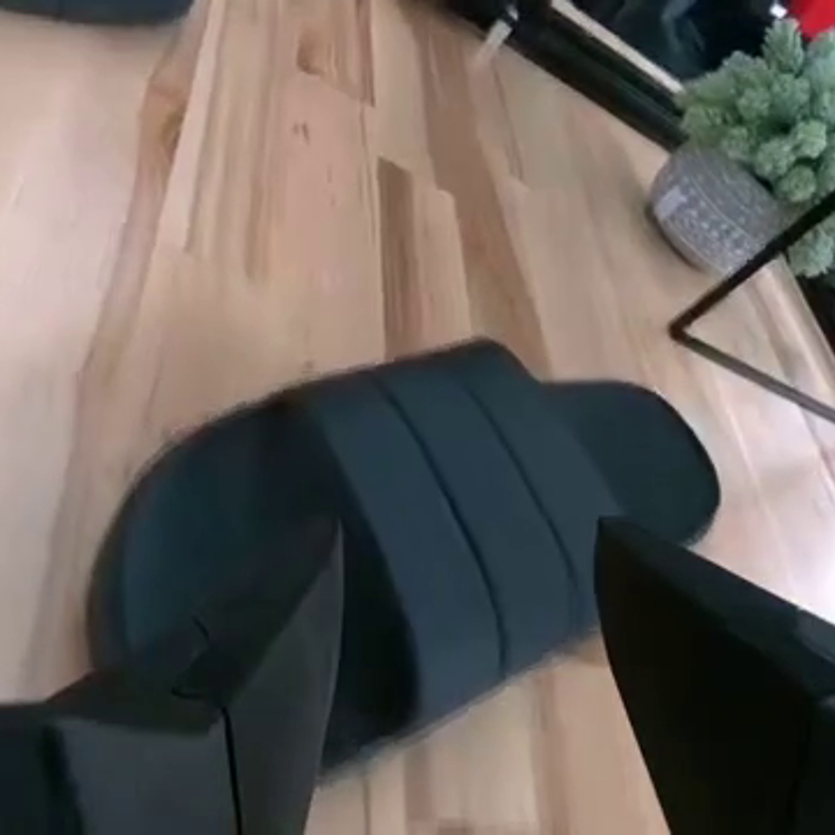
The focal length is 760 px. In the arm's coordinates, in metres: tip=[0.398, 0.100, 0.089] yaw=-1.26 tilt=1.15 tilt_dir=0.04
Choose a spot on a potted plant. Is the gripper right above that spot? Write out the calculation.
Potted plant: at (789, 124)
Spot straight below the gripper: (230, 739)
Error right in the picture ~ 0.236 m
Error up in the picture ~ 0.350 m
Picture right, in the arm's axes = (cos(yaw), sin(yaw)) = (cos(-1.26), sin(-1.26)) = (0.306, -0.952)
Picture up, in the arm's axes = (-sin(yaw), cos(yaw)) = (0.952, 0.306)
Move = error right * picture right + error up * picture up = 0.236 * (0.306, -0.952) + 0.350 * (0.952, 0.306) = (0.405, -0.118) m
Target = tip + move = (0.398, 0.100) + (0.405, -0.118) = (0.803, -0.018) m
Distance to move = sqrt(0.405**2 + (-0.118)**2) = 0.422 m
Lined up (within 0.02 m)? 0.422 >= 0.02, so no
